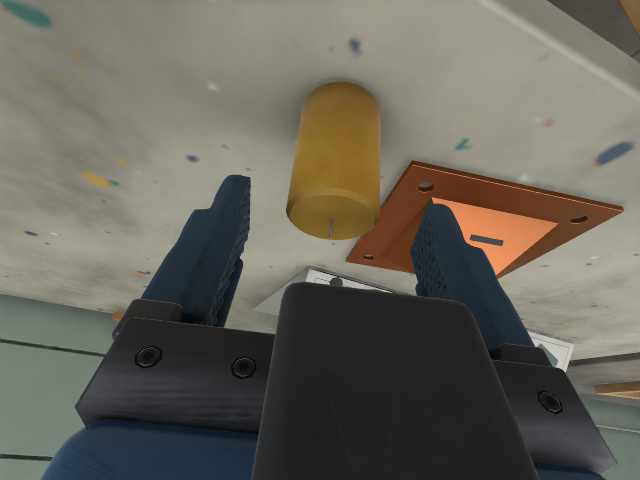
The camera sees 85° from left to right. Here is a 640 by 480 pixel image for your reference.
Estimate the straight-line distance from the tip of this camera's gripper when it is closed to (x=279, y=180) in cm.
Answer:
8.8

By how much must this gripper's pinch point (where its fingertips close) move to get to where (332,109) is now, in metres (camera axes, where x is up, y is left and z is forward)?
(0.046, 0.001, -0.005)

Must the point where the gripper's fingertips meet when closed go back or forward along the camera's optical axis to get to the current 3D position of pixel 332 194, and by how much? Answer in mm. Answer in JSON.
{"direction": "back", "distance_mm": 25}

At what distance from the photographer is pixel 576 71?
14.8 cm

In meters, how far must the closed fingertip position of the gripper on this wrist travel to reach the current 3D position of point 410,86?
0.070

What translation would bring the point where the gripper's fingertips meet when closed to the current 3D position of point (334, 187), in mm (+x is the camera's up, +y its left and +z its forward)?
(9, 1, -25)

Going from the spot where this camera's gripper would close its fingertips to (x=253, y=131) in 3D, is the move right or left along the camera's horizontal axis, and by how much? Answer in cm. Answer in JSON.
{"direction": "left", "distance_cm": 4.4}

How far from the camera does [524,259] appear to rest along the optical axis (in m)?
0.292

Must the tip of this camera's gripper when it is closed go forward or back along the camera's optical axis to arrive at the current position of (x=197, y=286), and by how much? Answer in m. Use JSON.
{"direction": "back", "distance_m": 0.063}

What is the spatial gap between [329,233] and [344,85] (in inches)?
2.73

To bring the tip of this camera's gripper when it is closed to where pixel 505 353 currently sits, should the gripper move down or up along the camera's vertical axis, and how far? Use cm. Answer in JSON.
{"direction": "down", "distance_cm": 4.0}

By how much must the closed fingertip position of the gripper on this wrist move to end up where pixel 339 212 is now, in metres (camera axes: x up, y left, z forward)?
(0.001, -0.001, -0.014)

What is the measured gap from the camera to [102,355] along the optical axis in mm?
594

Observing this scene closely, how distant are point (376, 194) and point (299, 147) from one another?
0.132 feet

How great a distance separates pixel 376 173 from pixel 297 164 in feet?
0.110

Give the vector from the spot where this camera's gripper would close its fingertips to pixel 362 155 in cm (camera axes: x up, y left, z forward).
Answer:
(2.4, -1.1, -1.4)

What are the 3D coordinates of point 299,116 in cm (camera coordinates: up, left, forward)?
(6.5, 1.1, 18.4)

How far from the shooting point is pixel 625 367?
24.43 inches

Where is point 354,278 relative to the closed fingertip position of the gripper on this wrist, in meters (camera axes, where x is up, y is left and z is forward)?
(-0.051, -0.030, 0.213)

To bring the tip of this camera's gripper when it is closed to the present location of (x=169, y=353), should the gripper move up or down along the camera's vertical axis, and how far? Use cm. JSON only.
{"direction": "down", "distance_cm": 3.2}
